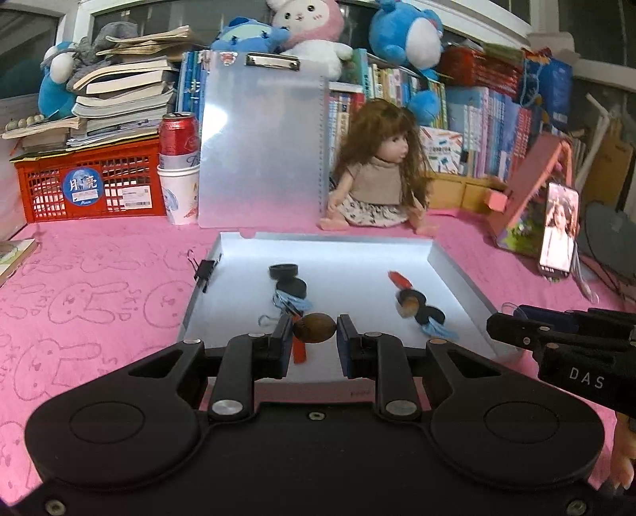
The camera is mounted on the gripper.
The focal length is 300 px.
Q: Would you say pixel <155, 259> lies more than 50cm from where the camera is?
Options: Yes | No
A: No
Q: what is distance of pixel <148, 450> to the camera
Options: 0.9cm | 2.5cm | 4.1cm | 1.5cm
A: 4.1cm
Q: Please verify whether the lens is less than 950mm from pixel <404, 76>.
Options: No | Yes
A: Yes
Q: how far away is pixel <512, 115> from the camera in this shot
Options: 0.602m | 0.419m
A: 0.602m
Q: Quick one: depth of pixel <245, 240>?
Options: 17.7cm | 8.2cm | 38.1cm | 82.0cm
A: 38.1cm
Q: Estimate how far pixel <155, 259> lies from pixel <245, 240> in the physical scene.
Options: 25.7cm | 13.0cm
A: 13.0cm
